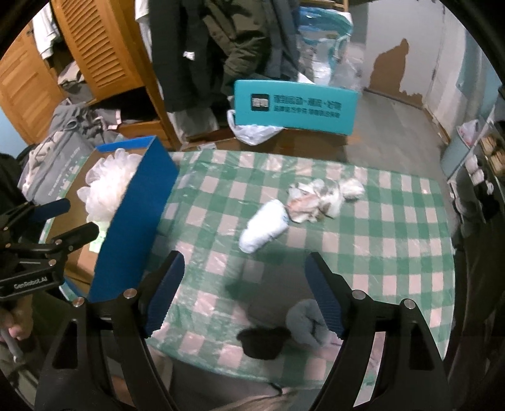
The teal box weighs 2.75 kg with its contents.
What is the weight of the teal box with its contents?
2.75 kg
How long would the white rolled cloth located at [264, 226] be if I held it up to a ruler in millimeters? No need to be exact. Write numbers in words.
Ninety-three millimetres
What's the minimum gripper opening that fits around the white rolled cloth located at [264, 226] in millimeters? No need to be exact. Write numbers in words.
Forty-eight millimetres
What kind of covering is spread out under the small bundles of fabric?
Tablecloth
Estimate depth: the object located at [319, 199]. [millimeters] No need to be exact. Write numbers in words.
Three hundred three millimetres
Report the depth value at the object located at [107, 187]. [millimeters] No need to be exact. Write numbers in words.
Two hundred seventy-seven millimetres
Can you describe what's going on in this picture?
A gripper's dark jaws reach over a table with a green and white checked cover, where several small bundles of fabric lie near a teal box and a blue-sided box, with hanging clothes and wooden louvred doors behind.
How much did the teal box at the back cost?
The photo doesn't show what the teal box cost.
